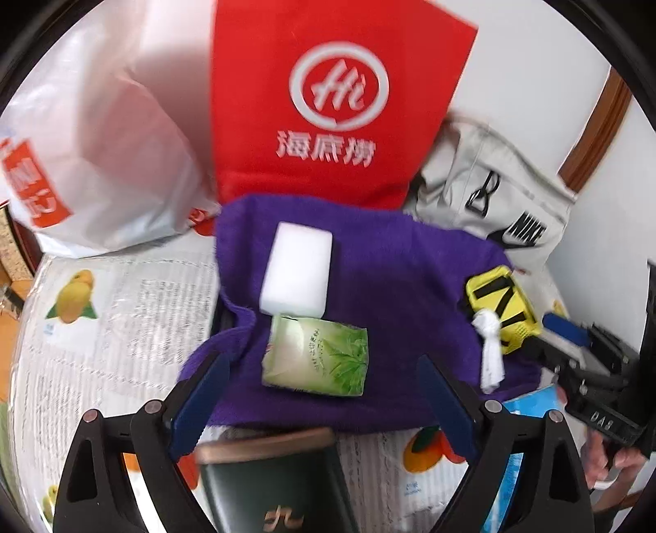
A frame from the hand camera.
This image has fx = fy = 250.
> Depth check: which is nearer the camera, the spot at (145, 115) or the spot at (130, 351)?
a: the spot at (130, 351)
b: the spot at (145, 115)
b: the spot at (145, 115)
> How much distance separates the camera from the spot at (370, 479)?
a: 3.1 inches
b: 6.1 inches
b: 6.1 inches
> Can you tell how far the spot at (268, 244) is from the camera?
a: 6.5 inches
b: 9.4 inches
b: 9.4 inches
> distance camera the spot at (365, 171)
a: 9.7 inches
b: 6.2 inches
a: 9.7 inches
> What's the depth to the spot at (111, 293)?
a: 7.3 inches
b: 32.3 inches
c: 15.3 inches
a: 7.3 inches
